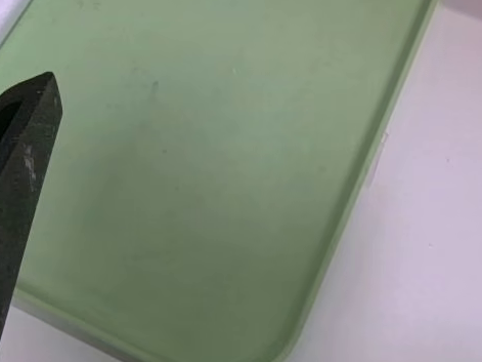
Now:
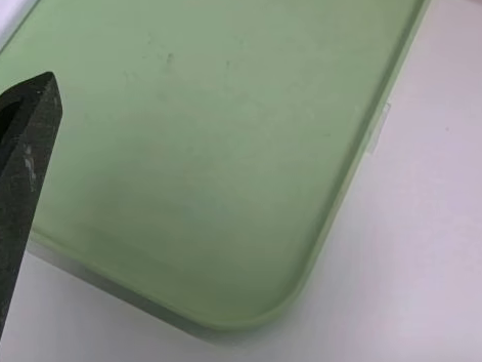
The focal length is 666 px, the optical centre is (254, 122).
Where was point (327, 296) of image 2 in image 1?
[324, 346]
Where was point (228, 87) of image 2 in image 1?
[217, 118]
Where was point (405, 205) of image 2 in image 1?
[405, 244]
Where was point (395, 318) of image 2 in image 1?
out of view
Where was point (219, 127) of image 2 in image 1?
[208, 163]
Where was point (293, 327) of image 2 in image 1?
out of view
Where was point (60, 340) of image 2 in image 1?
out of view
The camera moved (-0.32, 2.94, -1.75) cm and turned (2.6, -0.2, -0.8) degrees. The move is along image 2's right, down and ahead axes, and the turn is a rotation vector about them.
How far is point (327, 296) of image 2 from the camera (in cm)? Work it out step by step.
In image 1: (324, 346)
Lens distortion: small
Corrected for the turn = (324, 346) rotated by (-2.6, 0.2, 0.8) degrees = (324, 381)
Shift in y = 381 - 296 = 85 px
Pixels from centre = 381 - 122 = 259 px
Depth = (focal length · move down - pixels from centre · move ahead) / shift = (666 · 2.94 - 259 · (-1.75)) / 85 = (1958.04 - (-453.25)) / 85 = 2411.29 / 85 = 28.4 cm
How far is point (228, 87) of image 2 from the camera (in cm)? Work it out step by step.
In image 1: (217, 118)
Lens distortion: small
Corrected for the turn = (217, 118) rotated by (-2.6, 0.2, 0.8) degrees = (219, 148)
Shift in y = 148 - 87 = 61 px
Pixels from centre = 148 - 122 = 26 px
Depth = (focal length · move down - pixels from centre · move ahead) / shift = (666 · 2.94 - 26 · (-1.75)) / 61 = (1958.04 - (-45.5)) / 61 = 2003.54 / 61 = 32.8 cm
